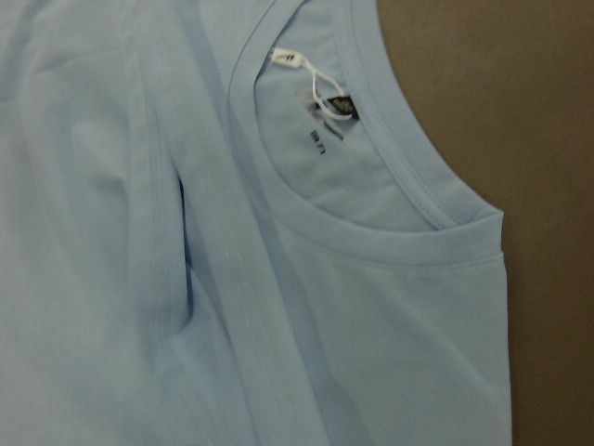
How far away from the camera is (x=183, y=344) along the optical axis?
23.5 centimetres

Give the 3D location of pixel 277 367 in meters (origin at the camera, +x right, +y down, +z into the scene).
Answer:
(-0.011, 0.074, 0.219)

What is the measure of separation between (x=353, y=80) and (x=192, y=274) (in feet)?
0.453

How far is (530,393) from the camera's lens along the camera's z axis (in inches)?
7.38

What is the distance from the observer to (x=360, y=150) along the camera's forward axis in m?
0.223

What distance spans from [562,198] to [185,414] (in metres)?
0.216

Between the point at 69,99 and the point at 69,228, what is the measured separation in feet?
0.292

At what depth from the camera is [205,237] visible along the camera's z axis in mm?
240

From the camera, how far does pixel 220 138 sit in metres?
0.250

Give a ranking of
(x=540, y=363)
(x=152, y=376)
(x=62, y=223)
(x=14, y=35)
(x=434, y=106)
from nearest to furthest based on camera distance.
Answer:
(x=540, y=363), (x=434, y=106), (x=152, y=376), (x=62, y=223), (x=14, y=35)

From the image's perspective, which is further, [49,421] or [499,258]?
[49,421]

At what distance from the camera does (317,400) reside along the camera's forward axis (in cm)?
21.2

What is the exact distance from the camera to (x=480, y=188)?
8.12 inches

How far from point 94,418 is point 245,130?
0.608 feet

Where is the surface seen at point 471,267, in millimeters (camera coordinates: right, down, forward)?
(82, 21, 202)

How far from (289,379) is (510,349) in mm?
105

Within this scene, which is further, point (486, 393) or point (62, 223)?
point (62, 223)

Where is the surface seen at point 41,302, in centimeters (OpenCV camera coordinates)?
(-16.2, 5.1, 27.0)

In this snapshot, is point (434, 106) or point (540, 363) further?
point (434, 106)

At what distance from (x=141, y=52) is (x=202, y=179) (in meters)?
0.102

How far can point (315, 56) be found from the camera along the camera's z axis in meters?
0.235

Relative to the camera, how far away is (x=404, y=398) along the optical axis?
20.1cm

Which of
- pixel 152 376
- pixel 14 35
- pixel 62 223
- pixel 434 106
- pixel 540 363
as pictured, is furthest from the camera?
pixel 14 35
